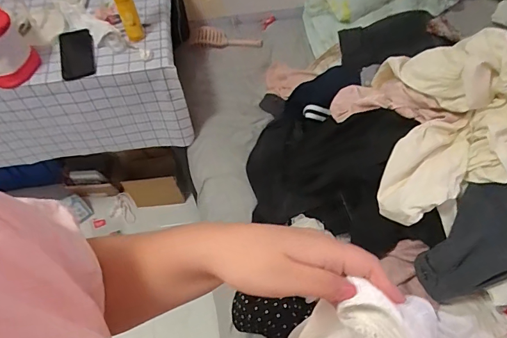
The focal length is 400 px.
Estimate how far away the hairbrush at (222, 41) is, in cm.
129.6
